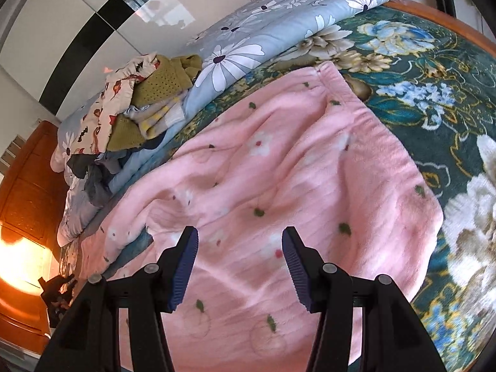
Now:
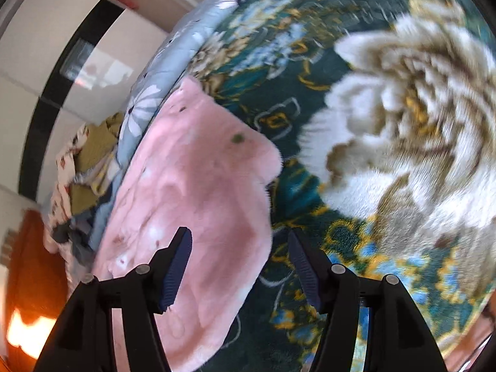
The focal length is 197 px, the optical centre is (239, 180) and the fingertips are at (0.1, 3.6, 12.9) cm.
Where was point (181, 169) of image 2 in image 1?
[331, 177]
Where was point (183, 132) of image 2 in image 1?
[335, 131]
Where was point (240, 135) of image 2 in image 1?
[422, 187]
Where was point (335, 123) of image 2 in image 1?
[468, 210]
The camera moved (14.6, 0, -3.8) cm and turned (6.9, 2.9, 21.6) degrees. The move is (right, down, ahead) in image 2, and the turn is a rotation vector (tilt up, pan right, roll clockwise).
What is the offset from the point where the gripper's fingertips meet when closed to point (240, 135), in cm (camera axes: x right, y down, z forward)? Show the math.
Match in image 1: (422, 187)
Lens distortion: too large to triangulate
Estimated depth ≈ 16.3 cm
Right of the camera = (x − centre x) × depth ÷ focal length = (240 − 239) × 16.3 ÷ 197 = 0.1 cm
Down from the camera = (y − centre y) × depth ÷ focal length = (135 − 180) × 16.3 ÷ 197 = -3.7 cm
Offset = (right, down, depth) − fingertips = (0.1, -3.7, 16.3) − (0.1, 3.6, 12.9) = (0.0, -7.3, 3.4) cm
Is that point where the fingertips would close? no
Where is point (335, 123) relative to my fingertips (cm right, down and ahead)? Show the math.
Match in image 1: (468, 210)
Lens distortion: too large to triangulate
Estimated depth ≈ 13.6 cm
Right of the camera ≈ 7.5 cm
Down from the camera ≈ -4.4 cm
Offset = (right, down, depth) − fingertips = (7.5, -4.4, 13.6) − (0.1, 3.6, 12.9) = (7.4, -8.0, 0.7) cm
Is that point where the fingertips would close? no
